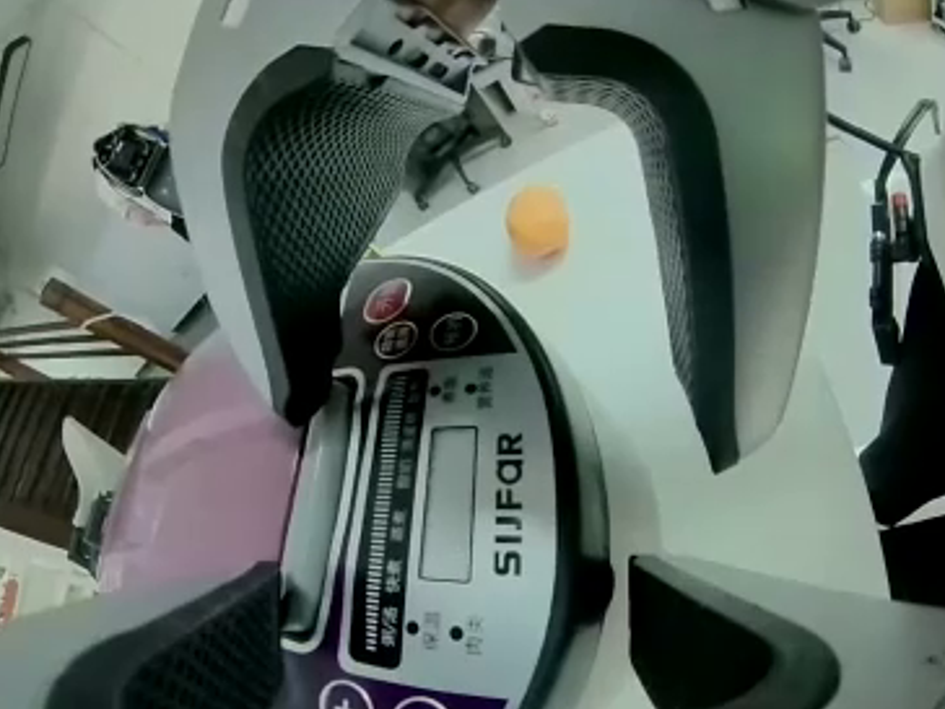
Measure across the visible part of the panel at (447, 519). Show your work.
Physical span ≈ 3.9 cm
Opposite edges: (444, 579), (452, 426)
Apparent span = √((452 - 444)² + (579 - 426)²) = 153 px
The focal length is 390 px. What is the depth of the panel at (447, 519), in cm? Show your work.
Distance from the camera = focal length · physical span / apparent span = 390 · 3.9 / 153 = 9.9 cm
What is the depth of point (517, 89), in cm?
182.4
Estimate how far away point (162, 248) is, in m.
3.092
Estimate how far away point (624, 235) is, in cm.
36.2
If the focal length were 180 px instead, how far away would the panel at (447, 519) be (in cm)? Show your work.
Distance from the camera = focal length · physical span / apparent span = 180 · 3.9 / 153 = 4.6 cm
